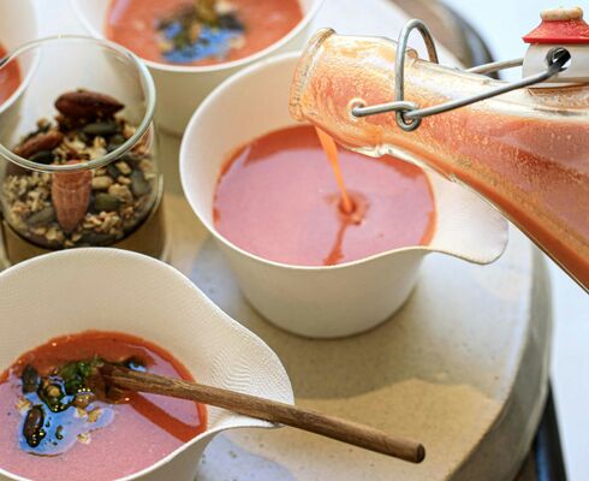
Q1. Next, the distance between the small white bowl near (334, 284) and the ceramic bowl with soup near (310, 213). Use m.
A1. 0.048 m

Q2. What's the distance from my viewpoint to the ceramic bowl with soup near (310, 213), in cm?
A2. 61.8 cm

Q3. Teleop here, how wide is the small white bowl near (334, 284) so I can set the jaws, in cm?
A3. 9.6 cm

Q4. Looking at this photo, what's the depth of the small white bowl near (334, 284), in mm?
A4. 578 mm

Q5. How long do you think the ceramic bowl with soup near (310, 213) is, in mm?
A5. 119 mm

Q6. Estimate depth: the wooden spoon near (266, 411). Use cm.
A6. 52.6 cm

